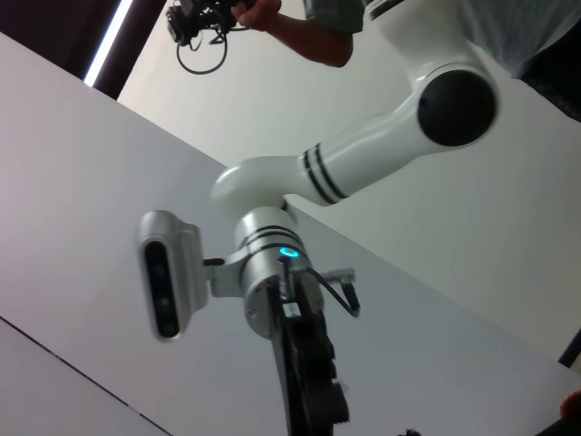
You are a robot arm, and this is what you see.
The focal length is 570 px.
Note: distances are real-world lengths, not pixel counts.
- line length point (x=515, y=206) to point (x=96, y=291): 138 centimetres
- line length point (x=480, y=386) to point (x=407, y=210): 102 centimetres
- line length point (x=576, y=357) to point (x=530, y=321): 31 centimetres
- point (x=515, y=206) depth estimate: 185 centimetres
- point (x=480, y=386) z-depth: 90 centimetres
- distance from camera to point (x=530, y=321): 185 centimetres
